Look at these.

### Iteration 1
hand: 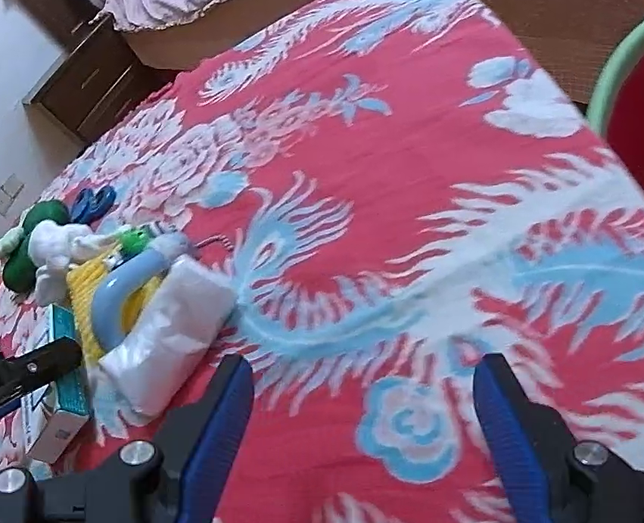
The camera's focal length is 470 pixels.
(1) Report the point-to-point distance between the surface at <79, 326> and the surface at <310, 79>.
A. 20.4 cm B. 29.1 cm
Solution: A
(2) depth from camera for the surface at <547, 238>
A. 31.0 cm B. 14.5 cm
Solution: B
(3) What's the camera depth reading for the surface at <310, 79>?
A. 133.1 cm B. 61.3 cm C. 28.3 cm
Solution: C
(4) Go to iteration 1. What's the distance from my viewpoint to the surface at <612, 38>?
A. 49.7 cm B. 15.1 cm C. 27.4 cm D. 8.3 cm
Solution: A

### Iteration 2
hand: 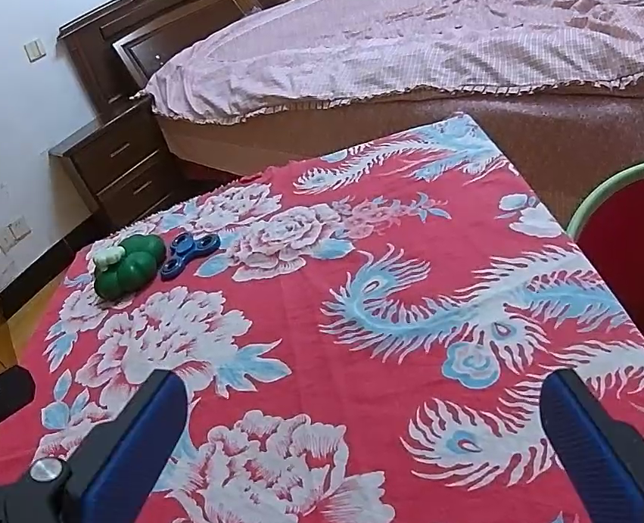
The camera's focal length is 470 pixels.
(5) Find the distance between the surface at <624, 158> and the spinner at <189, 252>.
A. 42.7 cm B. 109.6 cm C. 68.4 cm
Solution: C

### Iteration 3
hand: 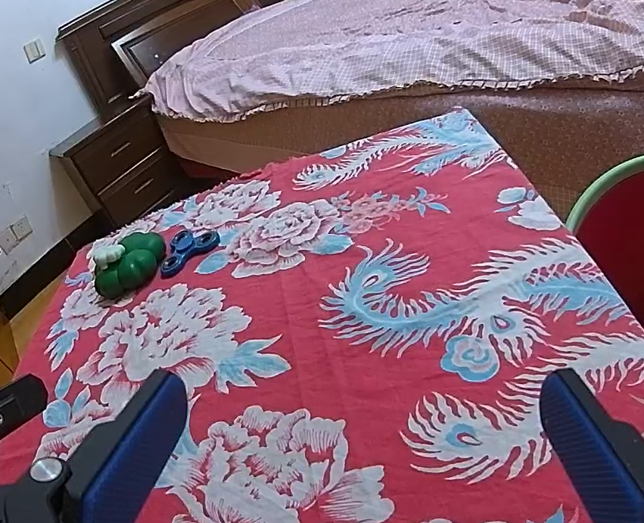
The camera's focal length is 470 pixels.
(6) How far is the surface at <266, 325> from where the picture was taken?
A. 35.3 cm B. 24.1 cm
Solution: A
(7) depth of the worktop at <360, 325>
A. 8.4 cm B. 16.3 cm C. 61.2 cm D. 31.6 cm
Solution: D
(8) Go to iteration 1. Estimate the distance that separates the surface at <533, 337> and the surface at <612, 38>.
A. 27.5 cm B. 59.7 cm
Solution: B
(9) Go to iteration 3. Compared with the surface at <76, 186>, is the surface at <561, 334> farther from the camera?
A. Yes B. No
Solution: B
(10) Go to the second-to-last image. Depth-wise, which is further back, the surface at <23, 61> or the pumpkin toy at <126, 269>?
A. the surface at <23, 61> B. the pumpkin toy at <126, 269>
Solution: A
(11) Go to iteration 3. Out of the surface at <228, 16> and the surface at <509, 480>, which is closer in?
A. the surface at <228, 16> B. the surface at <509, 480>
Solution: B
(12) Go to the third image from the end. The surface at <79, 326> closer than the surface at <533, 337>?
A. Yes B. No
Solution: B
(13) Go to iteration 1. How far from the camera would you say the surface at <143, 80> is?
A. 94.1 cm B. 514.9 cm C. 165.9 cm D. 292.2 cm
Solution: C
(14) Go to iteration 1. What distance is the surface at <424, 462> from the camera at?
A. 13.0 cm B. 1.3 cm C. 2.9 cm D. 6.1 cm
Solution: A
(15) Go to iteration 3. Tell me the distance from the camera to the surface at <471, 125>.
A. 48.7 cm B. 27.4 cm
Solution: A
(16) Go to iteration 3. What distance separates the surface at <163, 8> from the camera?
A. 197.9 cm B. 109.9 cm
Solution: A
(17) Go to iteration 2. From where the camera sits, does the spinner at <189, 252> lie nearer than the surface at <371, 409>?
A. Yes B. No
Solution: B
